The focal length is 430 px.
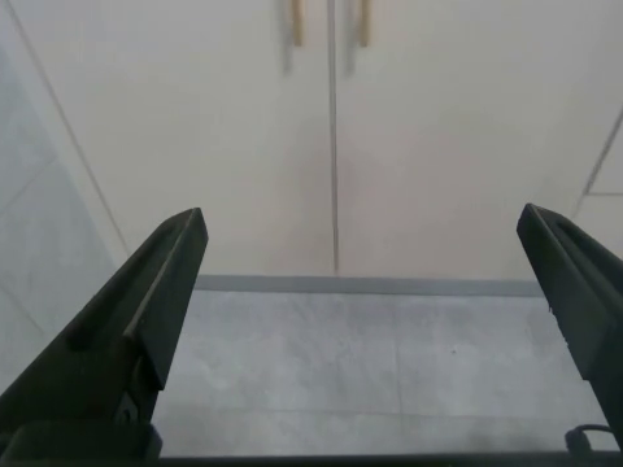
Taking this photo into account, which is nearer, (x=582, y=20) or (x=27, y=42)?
(x=582, y=20)

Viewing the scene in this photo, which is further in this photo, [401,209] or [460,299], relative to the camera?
[460,299]

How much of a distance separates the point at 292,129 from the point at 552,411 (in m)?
0.644

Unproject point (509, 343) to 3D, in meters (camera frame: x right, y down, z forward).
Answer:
(0.391, 0.217, 0.807)

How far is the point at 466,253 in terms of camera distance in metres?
0.760

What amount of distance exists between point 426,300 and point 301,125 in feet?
1.586

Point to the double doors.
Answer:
(335, 130)

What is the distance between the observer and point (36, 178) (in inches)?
25.37

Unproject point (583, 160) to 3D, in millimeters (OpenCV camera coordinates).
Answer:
(411, -111, 614)

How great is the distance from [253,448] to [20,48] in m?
0.683

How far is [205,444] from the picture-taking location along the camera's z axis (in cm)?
70.5

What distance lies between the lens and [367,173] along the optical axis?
660mm

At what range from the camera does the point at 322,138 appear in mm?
626

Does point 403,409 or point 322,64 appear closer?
point 322,64

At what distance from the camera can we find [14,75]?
0.600 m

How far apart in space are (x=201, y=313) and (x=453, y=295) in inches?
21.36

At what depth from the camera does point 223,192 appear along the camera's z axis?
70.8cm

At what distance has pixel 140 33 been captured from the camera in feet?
1.799
